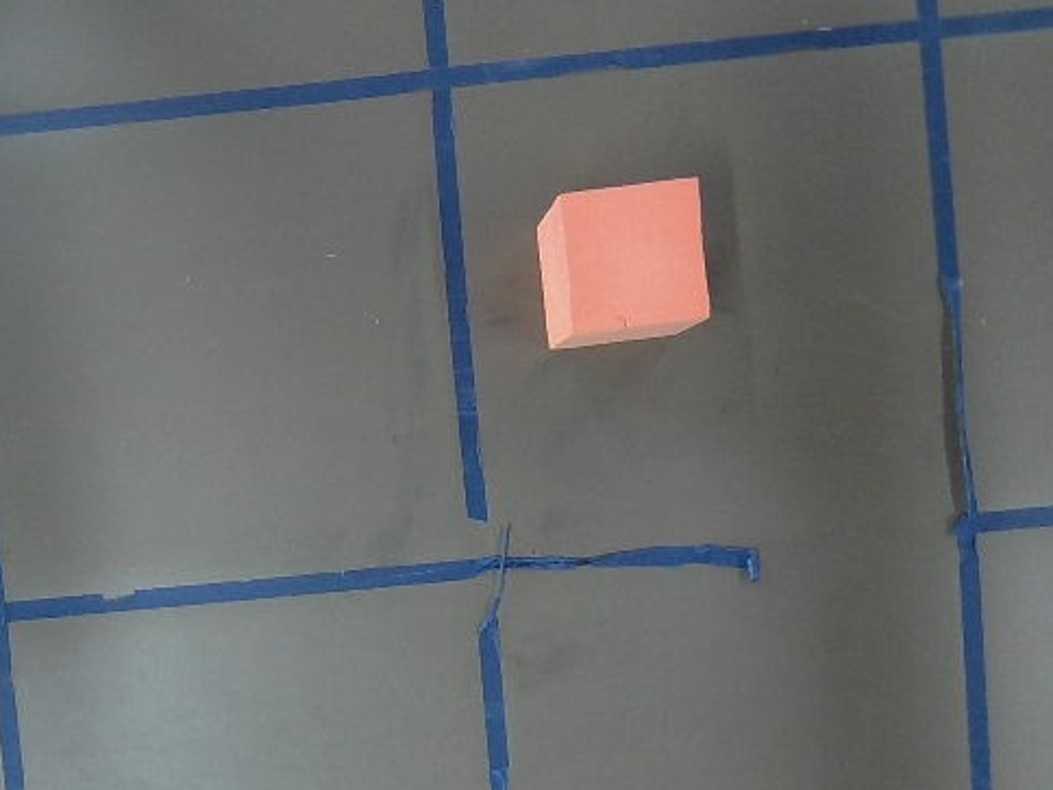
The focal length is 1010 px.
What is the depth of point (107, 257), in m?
0.496
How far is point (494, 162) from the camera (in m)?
0.490
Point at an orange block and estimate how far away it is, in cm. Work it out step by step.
Location: (618, 247)
Opposite edges: (614, 189), (632, 338)
Size in pixels = √((632 - 614)² + (338 - 189)²) = 150 px
Actual size ≈ 6.4 cm
Distance from the camera = focal length · actual size / size in pixels = 1010 · 6.4 / 150 = 43.1 cm
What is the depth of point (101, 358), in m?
0.499
